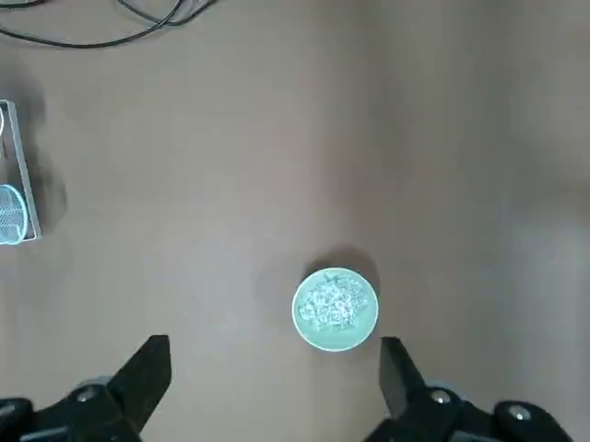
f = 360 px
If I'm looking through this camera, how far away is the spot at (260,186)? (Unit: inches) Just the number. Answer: 23.5
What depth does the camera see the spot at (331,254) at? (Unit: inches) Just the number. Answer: 23.8
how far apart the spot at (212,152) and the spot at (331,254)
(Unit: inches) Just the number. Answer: 10.3
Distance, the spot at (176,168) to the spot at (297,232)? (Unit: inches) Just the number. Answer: 9.0
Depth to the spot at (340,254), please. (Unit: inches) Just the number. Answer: 23.7
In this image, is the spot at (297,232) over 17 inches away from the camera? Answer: Yes
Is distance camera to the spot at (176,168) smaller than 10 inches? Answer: No
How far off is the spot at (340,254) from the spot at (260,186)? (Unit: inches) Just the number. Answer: 6.9
